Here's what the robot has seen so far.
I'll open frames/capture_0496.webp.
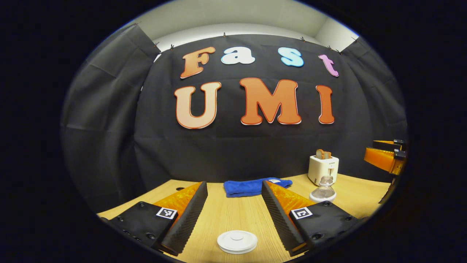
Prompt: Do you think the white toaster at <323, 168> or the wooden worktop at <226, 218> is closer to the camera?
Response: wooden worktop

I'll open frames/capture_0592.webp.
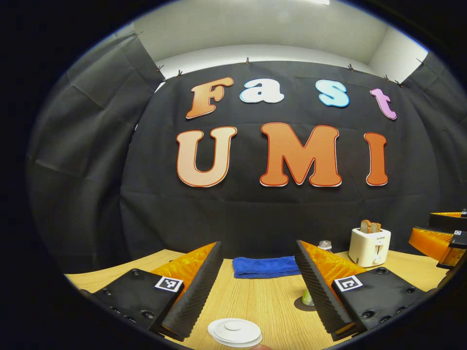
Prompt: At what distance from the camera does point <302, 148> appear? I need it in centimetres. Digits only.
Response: 65.1

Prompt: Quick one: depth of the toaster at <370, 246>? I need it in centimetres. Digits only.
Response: 32.5

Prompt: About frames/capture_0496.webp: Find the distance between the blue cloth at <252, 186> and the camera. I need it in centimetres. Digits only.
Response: 55.6

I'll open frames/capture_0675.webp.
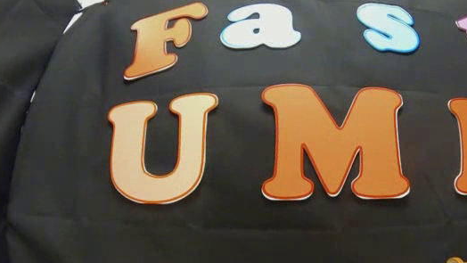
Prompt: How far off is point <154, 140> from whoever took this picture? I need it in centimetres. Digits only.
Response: 73.8

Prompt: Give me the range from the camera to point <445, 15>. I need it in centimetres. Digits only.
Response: 76.7

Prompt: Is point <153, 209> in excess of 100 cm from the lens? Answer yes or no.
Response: No

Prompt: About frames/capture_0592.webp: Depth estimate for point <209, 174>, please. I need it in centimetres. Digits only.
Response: 71.3

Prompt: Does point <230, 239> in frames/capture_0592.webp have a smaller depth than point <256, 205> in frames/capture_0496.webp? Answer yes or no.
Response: No

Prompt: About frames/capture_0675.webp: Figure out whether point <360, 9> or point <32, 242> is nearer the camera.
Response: point <32, 242>

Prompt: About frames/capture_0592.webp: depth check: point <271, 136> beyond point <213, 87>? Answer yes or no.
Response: No

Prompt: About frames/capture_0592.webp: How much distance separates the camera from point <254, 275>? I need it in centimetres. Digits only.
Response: 45.1

